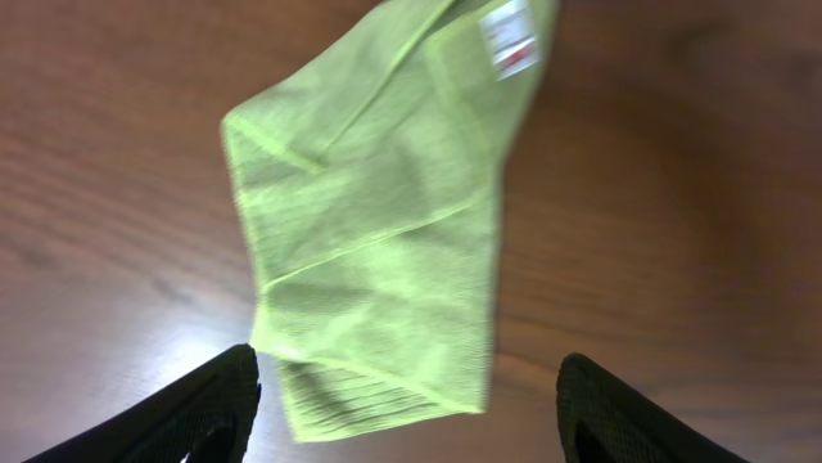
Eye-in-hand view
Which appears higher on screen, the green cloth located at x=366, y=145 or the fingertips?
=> the green cloth located at x=366, y=145
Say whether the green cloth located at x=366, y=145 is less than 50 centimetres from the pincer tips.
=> yes
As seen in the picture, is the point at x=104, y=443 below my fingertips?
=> yes
